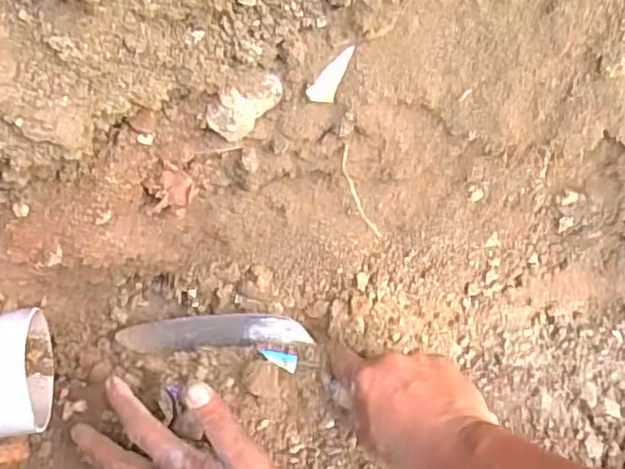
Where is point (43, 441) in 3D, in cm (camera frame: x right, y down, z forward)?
(-20.9, 16.0, 48.7)

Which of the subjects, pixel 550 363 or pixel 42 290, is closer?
pixel 42 290

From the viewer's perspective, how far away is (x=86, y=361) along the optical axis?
50.8cm

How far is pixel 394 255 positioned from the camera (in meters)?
0.546

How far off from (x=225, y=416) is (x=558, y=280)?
13.65 inches

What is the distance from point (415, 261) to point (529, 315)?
0.131m

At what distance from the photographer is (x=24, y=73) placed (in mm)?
281

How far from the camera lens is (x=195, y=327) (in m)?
0.509

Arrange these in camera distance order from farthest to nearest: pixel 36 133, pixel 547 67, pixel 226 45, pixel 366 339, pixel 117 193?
pixel 366 339 > pixel 547 67 > pixel 117 193 > pixel 226 45 > pixel 36 133

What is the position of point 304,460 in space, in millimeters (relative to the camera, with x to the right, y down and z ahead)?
(-6, 179, 497)

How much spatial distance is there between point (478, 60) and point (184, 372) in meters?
0.316

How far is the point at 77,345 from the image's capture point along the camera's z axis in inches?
19.82

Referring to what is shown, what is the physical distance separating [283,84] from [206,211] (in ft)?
0.424

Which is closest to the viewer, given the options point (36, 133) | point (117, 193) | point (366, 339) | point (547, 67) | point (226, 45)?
point (36, 133)

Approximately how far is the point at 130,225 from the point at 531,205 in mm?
321

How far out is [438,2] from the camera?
1.184 ft

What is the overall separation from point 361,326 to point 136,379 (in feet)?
0.631

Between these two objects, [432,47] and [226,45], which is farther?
[432,47]

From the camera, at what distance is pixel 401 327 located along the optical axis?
0.571 meters

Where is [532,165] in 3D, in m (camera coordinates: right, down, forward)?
(0.171, -0.054, 0.487)

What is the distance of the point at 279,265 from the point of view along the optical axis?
52.5 cm

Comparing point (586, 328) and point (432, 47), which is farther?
point (586, 328)

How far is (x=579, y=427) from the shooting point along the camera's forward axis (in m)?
0.547
